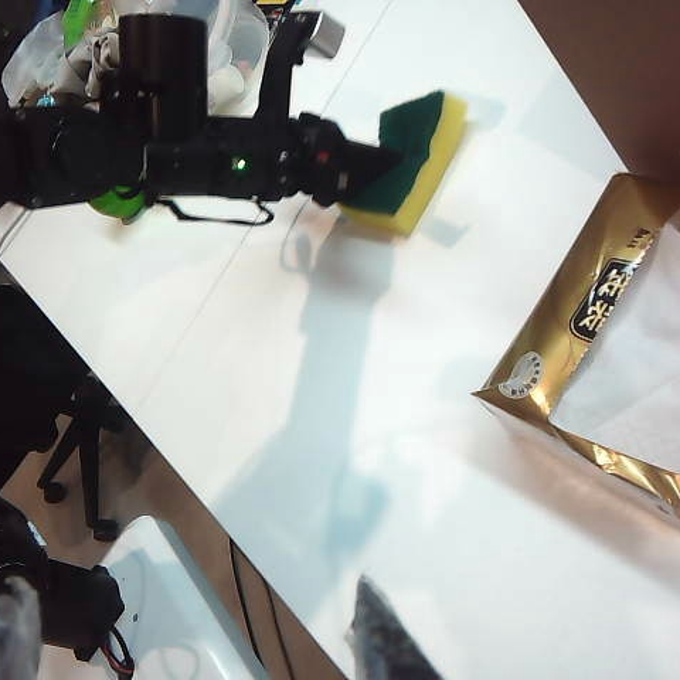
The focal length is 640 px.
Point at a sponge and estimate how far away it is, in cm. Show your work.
Pixel: (424, 128)
Edges: (377, 225), (437, 91)
Size in the image = √((437 − 377)² + (225 − 91)²) = 147 px
Actual size ≈ 10.6 cm
Distance = focal length × actual size ÷ size in the image = 640 × 10.6 ÷ 147 = 46.1 cm
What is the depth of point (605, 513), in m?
0.309
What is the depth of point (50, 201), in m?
0.407
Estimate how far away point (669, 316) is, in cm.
26.6
